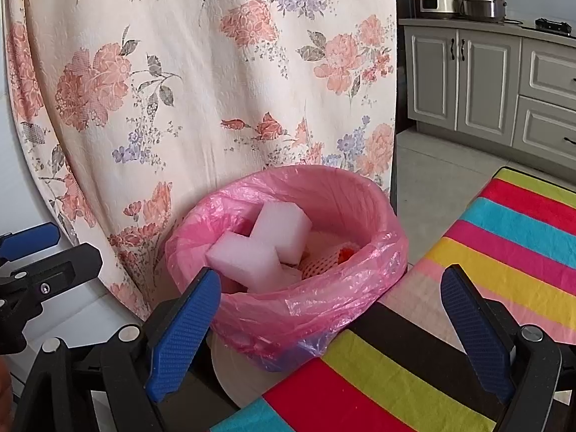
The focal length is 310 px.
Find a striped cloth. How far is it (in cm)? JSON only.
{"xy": [388, 419], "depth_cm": 20.2}
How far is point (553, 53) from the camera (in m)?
1.13
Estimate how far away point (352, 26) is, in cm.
50.4
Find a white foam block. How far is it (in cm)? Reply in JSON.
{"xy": [283, 226], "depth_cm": 39.3}
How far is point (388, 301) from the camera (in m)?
0.31
